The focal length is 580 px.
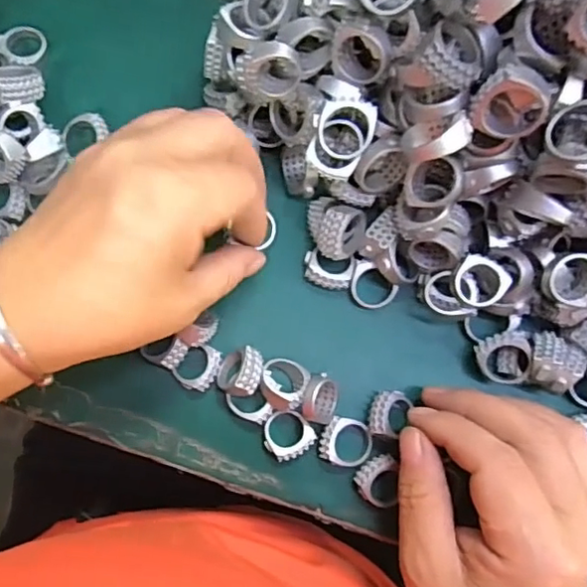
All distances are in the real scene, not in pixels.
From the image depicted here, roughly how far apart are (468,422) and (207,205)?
13.8 cm

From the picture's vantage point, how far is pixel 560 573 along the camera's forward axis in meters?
0.22

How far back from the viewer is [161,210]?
0.19 m

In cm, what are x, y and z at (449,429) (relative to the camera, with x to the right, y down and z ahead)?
(6.2, 5.8, 24.6)

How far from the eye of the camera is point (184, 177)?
199 mm

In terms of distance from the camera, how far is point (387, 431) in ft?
0.88

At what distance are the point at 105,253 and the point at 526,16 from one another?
0.17m

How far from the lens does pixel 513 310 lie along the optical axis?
0.28m

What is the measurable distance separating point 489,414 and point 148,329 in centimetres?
14.6

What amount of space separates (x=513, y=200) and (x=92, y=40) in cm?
21.3

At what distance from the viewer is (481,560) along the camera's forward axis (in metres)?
0.23

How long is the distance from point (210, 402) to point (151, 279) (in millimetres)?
95

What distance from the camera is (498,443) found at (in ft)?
0.77

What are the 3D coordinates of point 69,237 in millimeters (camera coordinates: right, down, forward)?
(-77, -18, 190)

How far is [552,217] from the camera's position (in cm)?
25.4

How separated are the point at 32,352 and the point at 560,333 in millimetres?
230

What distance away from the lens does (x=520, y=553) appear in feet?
0.71

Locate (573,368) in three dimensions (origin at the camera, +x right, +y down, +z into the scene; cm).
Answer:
(11.9, 3.6, 27.3)
